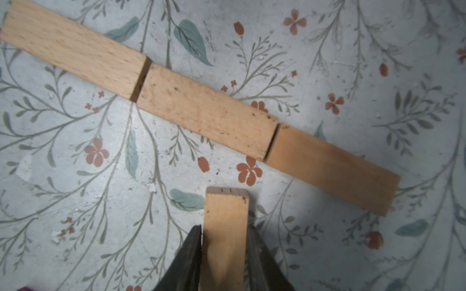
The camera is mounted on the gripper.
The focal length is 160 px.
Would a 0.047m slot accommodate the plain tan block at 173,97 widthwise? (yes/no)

yes

